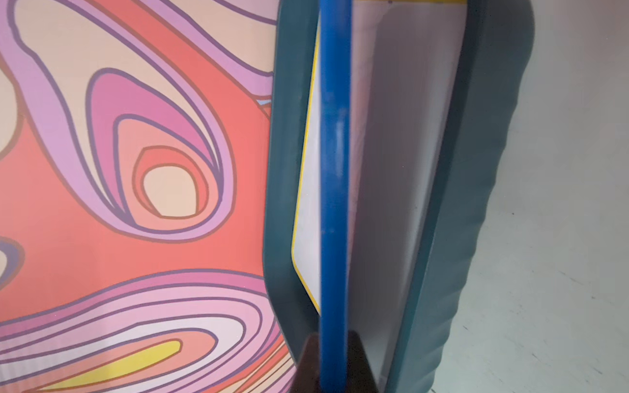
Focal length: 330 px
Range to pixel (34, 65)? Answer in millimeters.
282 millimeters
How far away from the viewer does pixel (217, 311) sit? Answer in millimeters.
443 millimeters
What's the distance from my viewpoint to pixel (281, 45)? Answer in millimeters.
330 millimeters
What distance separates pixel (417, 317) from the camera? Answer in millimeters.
194 millimeters
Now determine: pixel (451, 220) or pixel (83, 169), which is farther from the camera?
pixel (83, 169)
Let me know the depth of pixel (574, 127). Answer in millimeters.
161 millimeters
